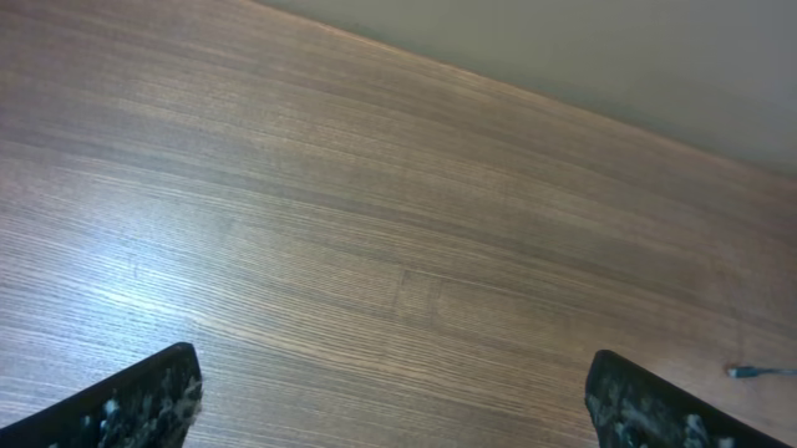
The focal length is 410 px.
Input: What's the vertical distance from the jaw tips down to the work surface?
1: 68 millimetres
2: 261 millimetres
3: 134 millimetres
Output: 2
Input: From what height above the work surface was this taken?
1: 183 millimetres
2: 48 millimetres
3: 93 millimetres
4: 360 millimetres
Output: 4
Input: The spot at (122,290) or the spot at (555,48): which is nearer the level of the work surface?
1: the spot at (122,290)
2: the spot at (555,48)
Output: 1
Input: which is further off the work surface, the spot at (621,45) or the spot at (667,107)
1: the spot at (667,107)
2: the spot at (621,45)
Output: 2
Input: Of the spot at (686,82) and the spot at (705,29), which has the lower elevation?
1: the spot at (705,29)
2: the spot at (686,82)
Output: 2
